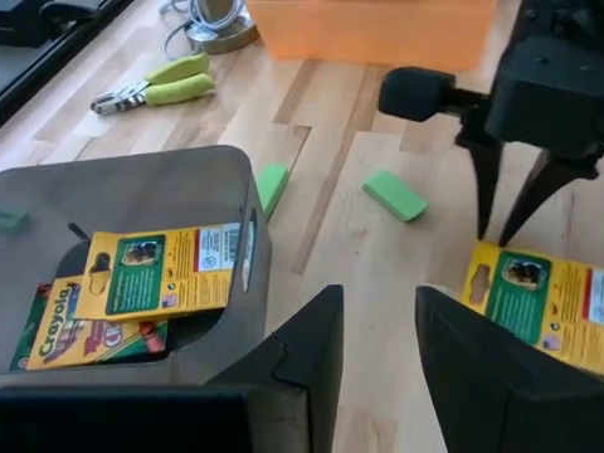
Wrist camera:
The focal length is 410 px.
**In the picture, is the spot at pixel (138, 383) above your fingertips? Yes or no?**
No.

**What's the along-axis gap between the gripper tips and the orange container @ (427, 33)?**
339 mm forward.

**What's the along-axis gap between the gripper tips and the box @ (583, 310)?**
121 mm forward.

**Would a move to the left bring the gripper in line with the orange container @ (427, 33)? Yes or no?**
no

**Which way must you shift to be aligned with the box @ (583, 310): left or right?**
That's right.

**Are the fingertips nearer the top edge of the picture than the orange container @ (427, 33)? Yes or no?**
No.

